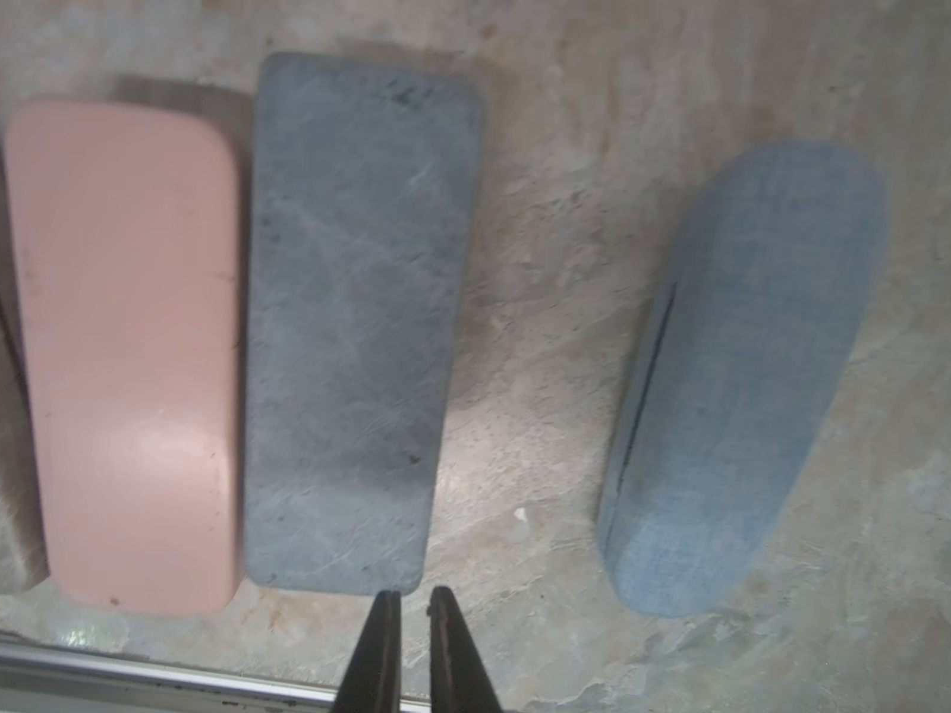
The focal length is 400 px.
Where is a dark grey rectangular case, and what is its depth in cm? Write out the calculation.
Position in the image: (353, 321)
Opposite edges: (247, 317), (454, 334)
Span in pixels = sqrt((454 - 247)^2 + (334 - 317)^2) = 208 px
Actual span: about 6.6 cm
Distance = focal length * actual span / span in pixels = 400 * 6.6 / 208 = 12.7 cm
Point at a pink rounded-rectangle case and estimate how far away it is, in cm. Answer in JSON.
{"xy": [132, 357], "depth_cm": 13.0}
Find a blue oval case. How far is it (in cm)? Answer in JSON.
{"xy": [736, 384], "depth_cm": 13.0}
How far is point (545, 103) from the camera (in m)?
0.15
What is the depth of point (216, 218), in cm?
12.2
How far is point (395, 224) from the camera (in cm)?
12.1
